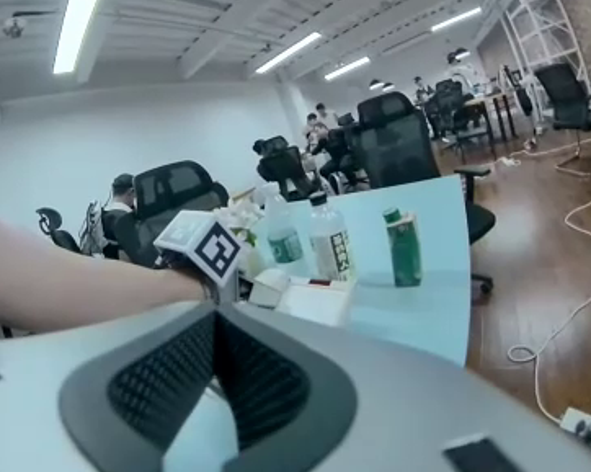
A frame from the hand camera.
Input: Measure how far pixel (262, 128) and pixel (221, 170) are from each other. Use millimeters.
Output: roughly 1185 millimeters
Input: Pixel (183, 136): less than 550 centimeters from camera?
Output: yep
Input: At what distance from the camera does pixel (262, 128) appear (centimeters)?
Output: roughly 391.9 centimeters
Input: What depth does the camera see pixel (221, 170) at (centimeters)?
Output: roughly 335.3 centimeters
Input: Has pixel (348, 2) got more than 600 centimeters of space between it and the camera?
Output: nope
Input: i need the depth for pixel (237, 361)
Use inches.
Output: roughly 3.9 inches
